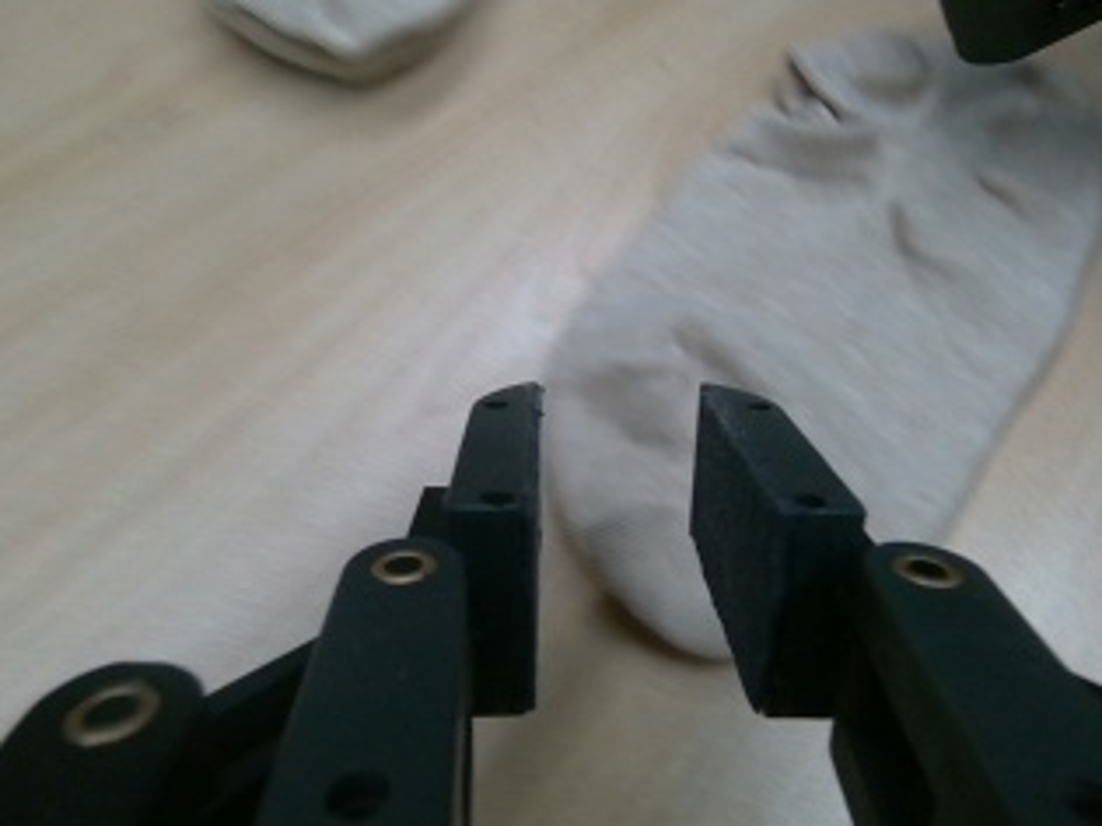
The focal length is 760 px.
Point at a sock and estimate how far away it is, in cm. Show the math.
Position in the image: (848, 274)
Opposite edges: (668, 202), (985, 456)
Span in the image = √((985 − 668)² + (456 − 202)²) = 406 px
Physical span ≈ 8.5 cm
Distance = focal length × physical span / span in the image = 760 × 8.5 / 406 = 15.9 cm
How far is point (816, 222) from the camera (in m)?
0.170
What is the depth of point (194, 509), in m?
0.139
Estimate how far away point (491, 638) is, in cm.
7.7
